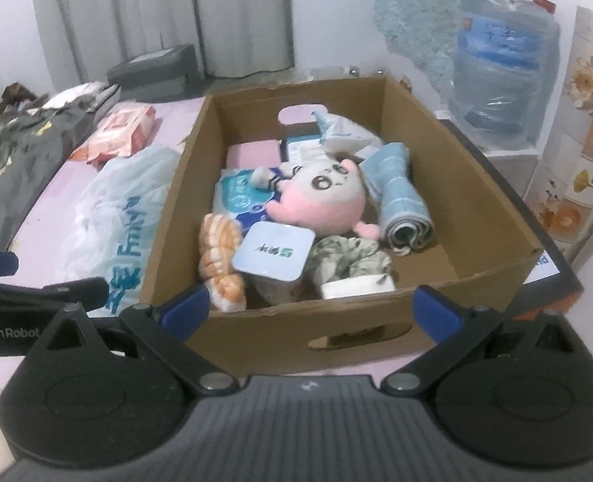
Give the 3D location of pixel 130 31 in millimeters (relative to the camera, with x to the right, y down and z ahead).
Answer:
(-1402, -1668, 1935)

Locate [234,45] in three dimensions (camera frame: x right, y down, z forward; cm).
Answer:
(-50.3, -150.8, 211.7)

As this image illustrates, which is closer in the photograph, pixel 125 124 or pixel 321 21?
pixel 125 124

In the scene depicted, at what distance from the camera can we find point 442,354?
66 millimetres

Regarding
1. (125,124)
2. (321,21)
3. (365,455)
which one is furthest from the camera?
(321,21)

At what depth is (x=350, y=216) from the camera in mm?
335

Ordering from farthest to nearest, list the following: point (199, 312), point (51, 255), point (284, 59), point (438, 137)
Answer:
1. point (284, 59)
2. point (51, 255)
3. point (438, 137)
4. point (199, 312)

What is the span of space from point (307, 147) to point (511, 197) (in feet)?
1.218

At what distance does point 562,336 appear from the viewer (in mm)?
62

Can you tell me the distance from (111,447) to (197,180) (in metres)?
0.313

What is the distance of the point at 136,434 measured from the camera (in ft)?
0.140

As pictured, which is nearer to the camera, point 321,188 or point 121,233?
point 121,233

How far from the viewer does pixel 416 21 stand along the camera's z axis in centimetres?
122.2

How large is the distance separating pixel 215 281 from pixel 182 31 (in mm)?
2536

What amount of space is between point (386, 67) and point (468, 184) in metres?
1.980

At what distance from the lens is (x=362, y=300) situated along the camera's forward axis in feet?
0.630

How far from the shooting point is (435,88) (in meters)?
1.272

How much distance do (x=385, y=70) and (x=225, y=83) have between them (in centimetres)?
122.5

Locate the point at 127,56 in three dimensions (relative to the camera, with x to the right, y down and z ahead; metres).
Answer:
(-1.470, -1.520, 2.094)

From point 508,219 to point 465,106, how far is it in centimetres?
62.9

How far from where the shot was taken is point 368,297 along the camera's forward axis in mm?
192

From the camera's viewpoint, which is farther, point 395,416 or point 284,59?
point 284,59

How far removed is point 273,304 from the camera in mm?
309
